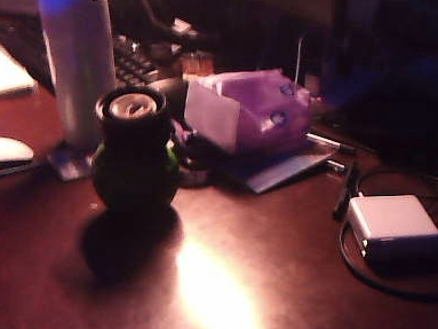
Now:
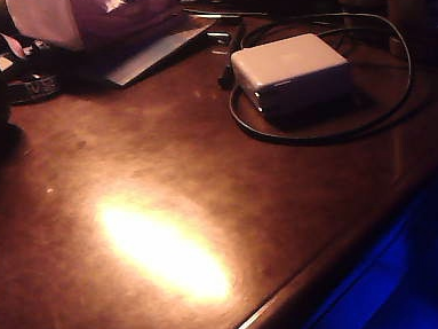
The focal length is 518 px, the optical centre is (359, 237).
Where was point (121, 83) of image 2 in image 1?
[257, 190]
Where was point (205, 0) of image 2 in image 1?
[327, 122]
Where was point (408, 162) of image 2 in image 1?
out of view
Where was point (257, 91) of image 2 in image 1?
[367, 239]
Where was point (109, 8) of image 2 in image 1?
[263, 128]
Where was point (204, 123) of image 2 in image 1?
[317, 249]
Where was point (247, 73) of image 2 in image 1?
[361, 221]
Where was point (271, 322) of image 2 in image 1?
out of view
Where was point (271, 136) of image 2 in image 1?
[369, 280]
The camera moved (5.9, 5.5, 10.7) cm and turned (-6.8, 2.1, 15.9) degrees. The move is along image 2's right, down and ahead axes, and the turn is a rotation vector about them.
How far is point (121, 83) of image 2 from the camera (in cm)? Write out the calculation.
Match in image 1: (257, 190)
Lens distortion: small
Without the rotation = (257, 190) rotated by (6.8, -2.1, -15.9) degrees = (218, 161)
Disparity in x = 218 - 121 = 97 px
Pixels from centre = 218 - 359 = -141 px
Depth = (focal length * move right - pixels from centre * move ahead) / disparity = (518 * 5.9 - (-141) * 10.7) / 97 = (3056.2 - (-1508.7)) / 97 = 4564.9 / 97 = 47.1 cm
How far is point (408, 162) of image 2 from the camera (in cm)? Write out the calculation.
Match in image 1: out of view, so can't triangulate
Depth ~ 34.7 cm
